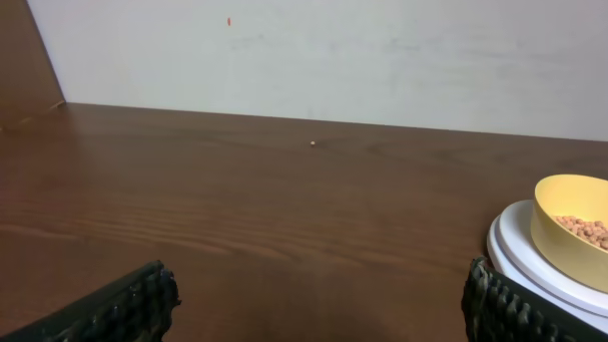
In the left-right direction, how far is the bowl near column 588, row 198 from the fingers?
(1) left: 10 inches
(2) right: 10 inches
2
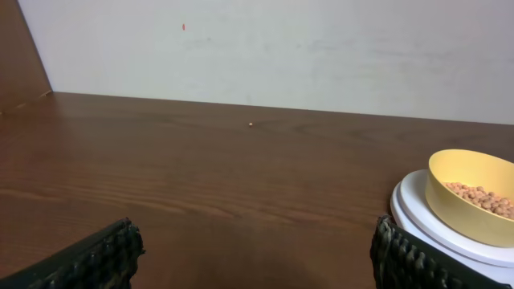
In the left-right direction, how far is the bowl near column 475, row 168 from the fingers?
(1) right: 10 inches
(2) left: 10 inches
1
